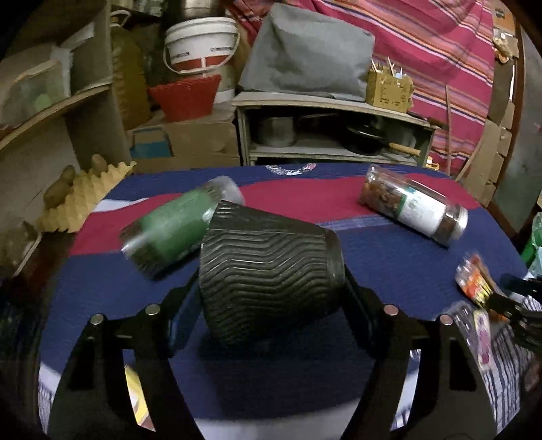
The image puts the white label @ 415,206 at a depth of 206 millimeters.
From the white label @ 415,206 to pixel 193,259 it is 257 millimeters.
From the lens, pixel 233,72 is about 699 millimeters away.
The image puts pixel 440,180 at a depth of 311 millimeters.
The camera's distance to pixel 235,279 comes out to 93 millimeters.
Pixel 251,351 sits 138 millimeters from the camera.
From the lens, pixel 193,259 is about 204 millimeters away.
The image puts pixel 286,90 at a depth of 684 millimeters.
